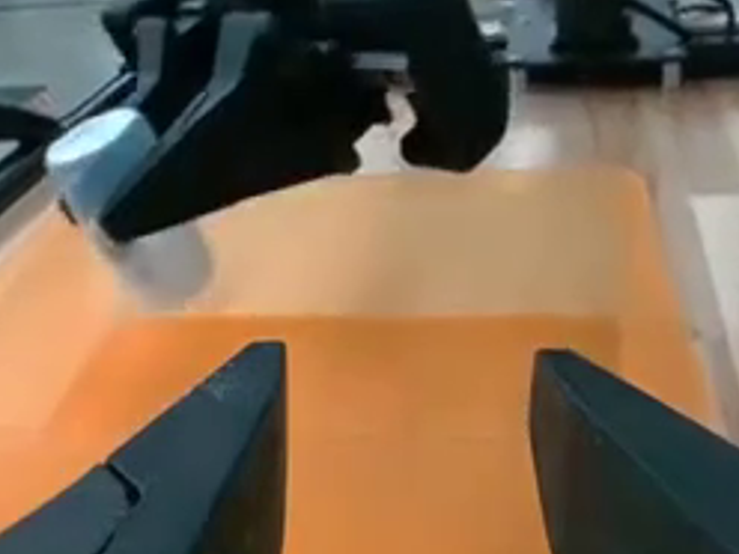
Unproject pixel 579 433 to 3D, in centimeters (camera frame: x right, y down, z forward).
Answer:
(1.9, 1.4, 8.9)

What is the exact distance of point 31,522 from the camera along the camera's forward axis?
0.069m

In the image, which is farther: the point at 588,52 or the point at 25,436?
the point at 588,52

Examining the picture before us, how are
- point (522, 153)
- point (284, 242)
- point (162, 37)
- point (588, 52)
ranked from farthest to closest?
1. point (588, 52)
2. point (522, 153)
3. point (284, 242)
4. point (162, 37)

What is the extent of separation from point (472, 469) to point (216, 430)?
0.643 ft

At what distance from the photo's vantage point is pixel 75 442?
281 millimetres

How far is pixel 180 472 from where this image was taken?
7.6 cm

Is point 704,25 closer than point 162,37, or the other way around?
point 162,37

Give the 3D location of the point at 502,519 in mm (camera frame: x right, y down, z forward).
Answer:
(37, 69, 280)

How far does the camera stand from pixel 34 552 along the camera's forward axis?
64 millimetres

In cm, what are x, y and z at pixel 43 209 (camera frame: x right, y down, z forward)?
(-20.6, -4.2, 59.9)

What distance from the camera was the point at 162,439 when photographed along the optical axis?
83 millimetres

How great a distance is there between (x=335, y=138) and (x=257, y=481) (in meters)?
0.221

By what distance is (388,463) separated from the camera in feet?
0.896

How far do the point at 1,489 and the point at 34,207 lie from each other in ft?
1.137

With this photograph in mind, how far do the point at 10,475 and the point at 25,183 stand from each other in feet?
1.243

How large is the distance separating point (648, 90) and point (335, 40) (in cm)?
47.4

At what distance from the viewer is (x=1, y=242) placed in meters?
0.561

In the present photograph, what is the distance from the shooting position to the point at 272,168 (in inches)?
11.58

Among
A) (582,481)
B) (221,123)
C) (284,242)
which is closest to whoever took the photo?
(582,481)

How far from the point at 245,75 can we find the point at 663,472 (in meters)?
0.221

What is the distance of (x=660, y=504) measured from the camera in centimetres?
7.3

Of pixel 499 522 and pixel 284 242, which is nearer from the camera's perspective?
pixel 499 522
